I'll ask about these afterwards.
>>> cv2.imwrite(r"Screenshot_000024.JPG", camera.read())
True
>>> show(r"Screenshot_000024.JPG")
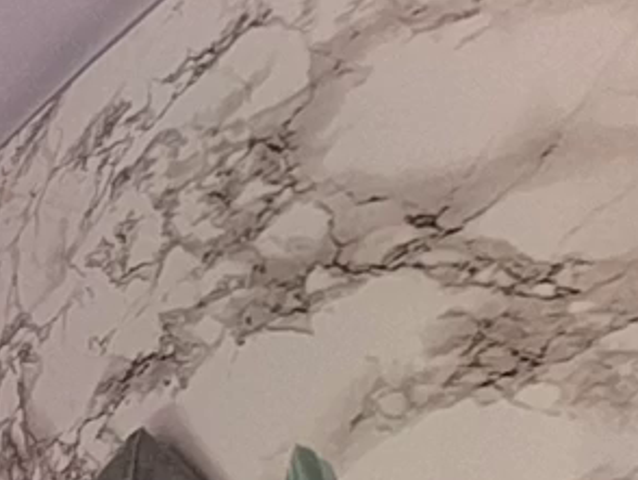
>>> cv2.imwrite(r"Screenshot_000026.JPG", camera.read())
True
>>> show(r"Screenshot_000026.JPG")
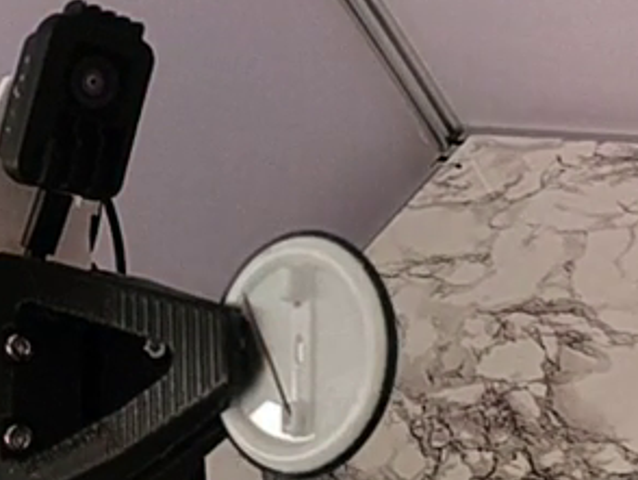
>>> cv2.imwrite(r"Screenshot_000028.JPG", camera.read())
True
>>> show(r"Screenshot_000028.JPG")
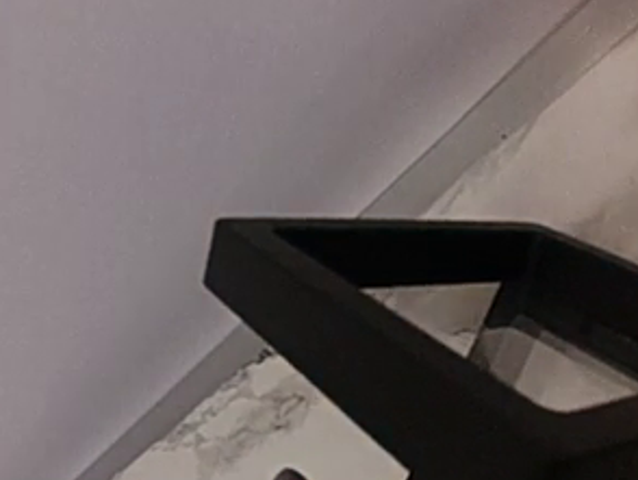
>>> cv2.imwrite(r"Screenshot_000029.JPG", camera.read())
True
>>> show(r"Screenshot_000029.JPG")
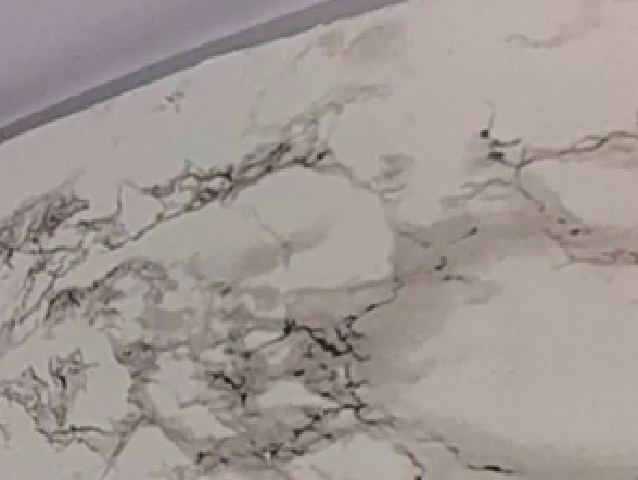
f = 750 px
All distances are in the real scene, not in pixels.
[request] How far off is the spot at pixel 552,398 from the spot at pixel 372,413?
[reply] 56 mm.
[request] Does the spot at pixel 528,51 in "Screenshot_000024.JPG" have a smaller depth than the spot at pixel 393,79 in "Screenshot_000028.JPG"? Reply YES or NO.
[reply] NO.
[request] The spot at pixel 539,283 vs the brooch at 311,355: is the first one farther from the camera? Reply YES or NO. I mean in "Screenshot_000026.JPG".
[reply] YES.
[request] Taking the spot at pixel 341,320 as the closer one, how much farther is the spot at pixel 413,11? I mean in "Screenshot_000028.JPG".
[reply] 95 mm.
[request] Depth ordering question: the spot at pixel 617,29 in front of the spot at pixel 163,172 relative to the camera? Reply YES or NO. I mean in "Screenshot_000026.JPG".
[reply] YES.
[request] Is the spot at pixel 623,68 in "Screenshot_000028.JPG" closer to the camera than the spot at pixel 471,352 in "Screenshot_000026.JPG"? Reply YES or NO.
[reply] YES.
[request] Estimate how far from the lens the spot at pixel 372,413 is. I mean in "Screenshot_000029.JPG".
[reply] 222 mm.
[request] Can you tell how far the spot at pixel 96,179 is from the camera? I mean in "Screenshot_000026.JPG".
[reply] 208 mm.
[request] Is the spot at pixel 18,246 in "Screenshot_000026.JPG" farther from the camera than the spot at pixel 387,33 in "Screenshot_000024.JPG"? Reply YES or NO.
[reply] NO.
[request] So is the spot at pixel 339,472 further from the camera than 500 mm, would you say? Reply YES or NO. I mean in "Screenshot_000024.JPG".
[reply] NO.
